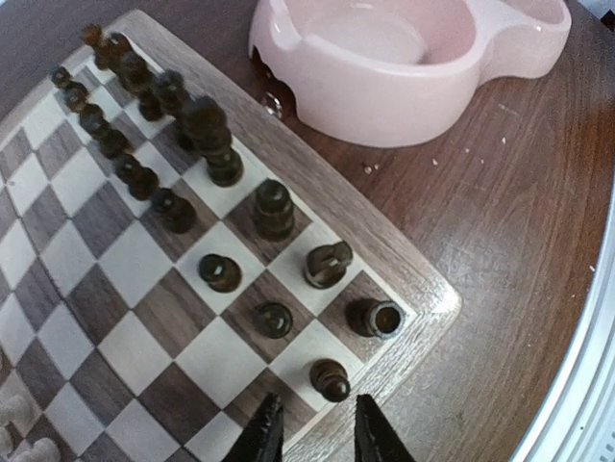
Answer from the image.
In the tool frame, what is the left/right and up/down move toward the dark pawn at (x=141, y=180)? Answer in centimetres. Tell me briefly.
Go 8.0cm to the left and 5.8cm up.
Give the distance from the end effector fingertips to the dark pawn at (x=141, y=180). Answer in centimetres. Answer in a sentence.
The dark pawn at (x=141, y=180) is located 11.8cm from the end effector's fingertips.
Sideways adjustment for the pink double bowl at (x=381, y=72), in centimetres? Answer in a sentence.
The lateral shift required before the jaws line up with the pink double bowl at (x=381, y=72) is 2.9cm to the right.
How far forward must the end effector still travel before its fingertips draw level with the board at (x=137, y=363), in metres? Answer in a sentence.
Only counting the approach direction, the board at (x=137, y=363) is forward of the fingertip plane by 0.027m.
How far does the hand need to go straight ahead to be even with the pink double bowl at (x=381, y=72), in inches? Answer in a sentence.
In the gripper's forward direction, the gap from the tips to the pink double bowl at (x=381, y=72) measures 3.8in.
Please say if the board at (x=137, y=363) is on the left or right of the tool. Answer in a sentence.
In the photo, the board at (x=137, y=363) is found to the left of the gripper.
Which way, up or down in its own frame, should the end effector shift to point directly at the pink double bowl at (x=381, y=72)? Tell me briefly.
Shift up.
